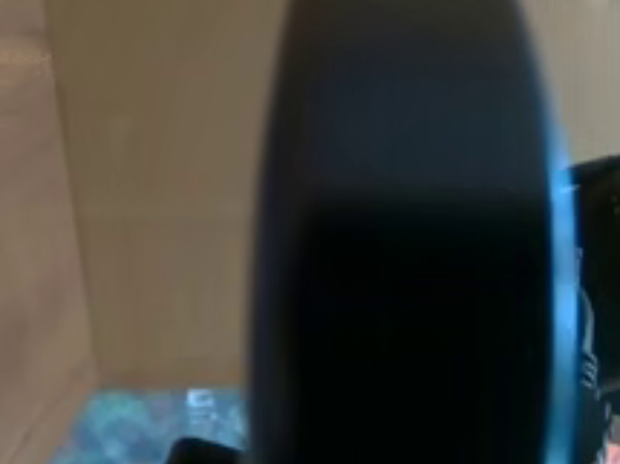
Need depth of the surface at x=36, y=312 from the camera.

95.7 centimeters

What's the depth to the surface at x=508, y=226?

4.7 centimeters

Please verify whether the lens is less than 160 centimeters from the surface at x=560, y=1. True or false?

true

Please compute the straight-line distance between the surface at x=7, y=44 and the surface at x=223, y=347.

42.8 centimeters

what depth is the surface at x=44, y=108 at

99.0 centimeters

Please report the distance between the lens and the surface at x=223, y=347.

111.9 centimeters

